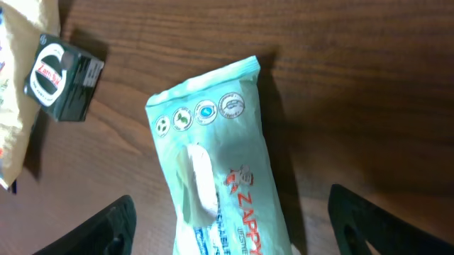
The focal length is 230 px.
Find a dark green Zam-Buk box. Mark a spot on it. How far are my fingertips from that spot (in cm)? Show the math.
Where the fingertips would meet: at (224, 210), depth ≈ 9.5 cm
Dark green Zam-Buk box: at (62, 78), depth ≈ 19.3 cm
Ahead = object depth − fingertip depth = 19.3 − 9.5 = 9.8 cm
Right of the fingertips ≈ -13.8 cm
Down from the fingertips ≈ -7.6 cm
Total distance = √(ahead² + right² + down²) = √(9.8² + (-13.8)² + (-7.6)²) = 18.6 cm
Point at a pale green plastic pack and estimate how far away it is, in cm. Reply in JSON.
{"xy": [203, 113], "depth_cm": 12.0}
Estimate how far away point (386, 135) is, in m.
0.12
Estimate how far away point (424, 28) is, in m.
0.11
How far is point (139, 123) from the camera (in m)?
0.19
